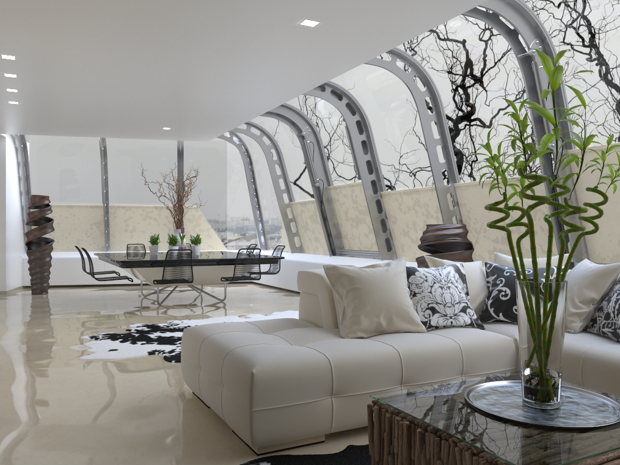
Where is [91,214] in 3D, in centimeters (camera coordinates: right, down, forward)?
(-463, -38, 1149)

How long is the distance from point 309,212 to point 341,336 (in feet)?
22.0

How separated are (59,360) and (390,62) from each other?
4625mm

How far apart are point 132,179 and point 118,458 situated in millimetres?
9536

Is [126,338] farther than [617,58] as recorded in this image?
Yes

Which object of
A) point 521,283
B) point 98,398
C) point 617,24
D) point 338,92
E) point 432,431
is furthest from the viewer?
point 338,92

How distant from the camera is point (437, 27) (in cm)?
555

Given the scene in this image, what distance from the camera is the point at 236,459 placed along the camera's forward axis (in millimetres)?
2717

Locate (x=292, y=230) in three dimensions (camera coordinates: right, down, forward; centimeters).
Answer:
(-36, -5, 1101)

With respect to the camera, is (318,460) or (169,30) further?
(169,30)

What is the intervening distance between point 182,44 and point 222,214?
23.9ft

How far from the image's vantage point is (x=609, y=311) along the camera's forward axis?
335cm

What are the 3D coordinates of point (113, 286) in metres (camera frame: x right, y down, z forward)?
(-4.15, 1.14, 11.45)

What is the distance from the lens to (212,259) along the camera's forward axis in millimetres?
7849

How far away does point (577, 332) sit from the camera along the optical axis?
11.5 ft

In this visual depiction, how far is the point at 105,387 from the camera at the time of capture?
13.0 feet

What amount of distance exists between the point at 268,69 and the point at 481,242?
3195 millimetres

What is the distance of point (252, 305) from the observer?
848 centimetres

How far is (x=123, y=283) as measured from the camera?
1140 centimetres

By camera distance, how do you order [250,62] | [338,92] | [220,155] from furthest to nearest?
1. [220,155]
2. [338,92]
3. [250,62]

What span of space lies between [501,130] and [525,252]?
4.47 feet

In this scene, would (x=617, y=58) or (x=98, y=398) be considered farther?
(x=617, y=58)

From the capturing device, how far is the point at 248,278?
319 inches
